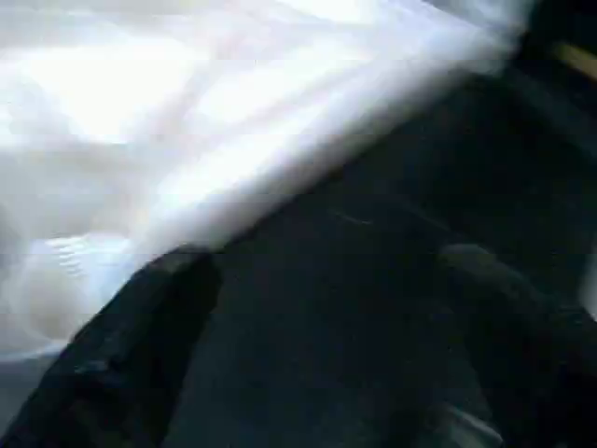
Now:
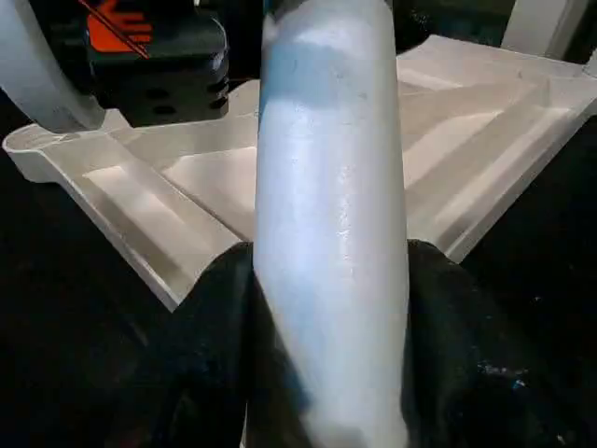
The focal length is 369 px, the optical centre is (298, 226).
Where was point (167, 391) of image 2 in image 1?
on the gripper
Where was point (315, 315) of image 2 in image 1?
out of view
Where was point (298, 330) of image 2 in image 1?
out of view
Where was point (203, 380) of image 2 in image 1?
on the gripper
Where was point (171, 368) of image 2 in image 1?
on the gripper
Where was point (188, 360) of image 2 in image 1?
on the gripper
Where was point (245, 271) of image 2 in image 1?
on the gripper
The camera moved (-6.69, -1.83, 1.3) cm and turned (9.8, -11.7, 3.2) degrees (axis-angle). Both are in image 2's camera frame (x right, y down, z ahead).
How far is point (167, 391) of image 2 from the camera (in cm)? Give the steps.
Match in image 1: it moves with the camera, so can't triangulate
Depth ≈ 5.8 cm
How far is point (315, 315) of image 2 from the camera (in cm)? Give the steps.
Match in image 1: out of view, so can't triangulate
Depth ≈ 8.1 cm
